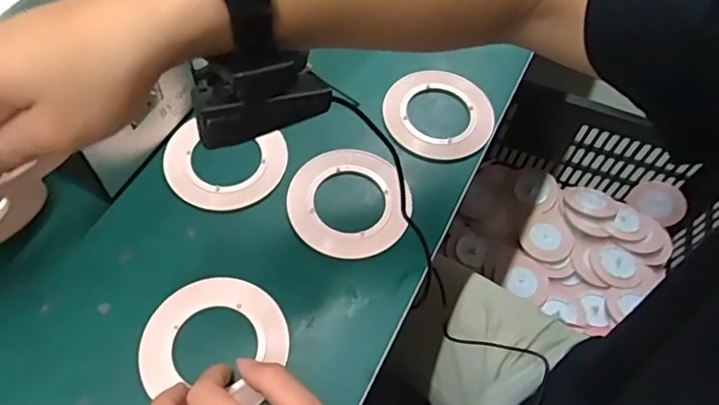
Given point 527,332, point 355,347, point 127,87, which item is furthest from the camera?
point 527,332

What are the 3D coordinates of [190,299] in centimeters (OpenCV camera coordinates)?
(-12.5, 7.2, 40.7)

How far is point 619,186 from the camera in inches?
43.26

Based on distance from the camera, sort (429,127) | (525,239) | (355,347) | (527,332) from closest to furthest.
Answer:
(355,347), (429,127), (527,332), (525,239)

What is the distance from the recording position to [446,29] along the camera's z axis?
336 mm

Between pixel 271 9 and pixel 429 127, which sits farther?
pixel 429 127

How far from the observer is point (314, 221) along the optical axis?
0.447 meters

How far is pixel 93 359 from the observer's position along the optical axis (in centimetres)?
38.0

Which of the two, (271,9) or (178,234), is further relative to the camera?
(178,234)

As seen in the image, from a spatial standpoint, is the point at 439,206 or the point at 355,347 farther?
the point at 439,206

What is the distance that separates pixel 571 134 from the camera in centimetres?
103.3

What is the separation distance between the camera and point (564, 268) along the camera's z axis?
3.348 ft

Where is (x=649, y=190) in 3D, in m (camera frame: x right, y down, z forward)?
(0.545, -0.023, 1.034)

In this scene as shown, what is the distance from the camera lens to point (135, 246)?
0.425 m

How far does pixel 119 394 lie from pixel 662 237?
100.1 centimetres

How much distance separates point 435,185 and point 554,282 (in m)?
0.625

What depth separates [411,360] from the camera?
63.8 cm

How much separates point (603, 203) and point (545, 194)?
114mm

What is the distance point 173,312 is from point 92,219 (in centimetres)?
10.5

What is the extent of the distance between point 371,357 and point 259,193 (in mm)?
163

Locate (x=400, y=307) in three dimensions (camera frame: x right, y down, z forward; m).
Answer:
(0.031, 0.080, 0.418)

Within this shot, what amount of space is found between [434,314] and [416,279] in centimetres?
21.8

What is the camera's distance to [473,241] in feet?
3.462
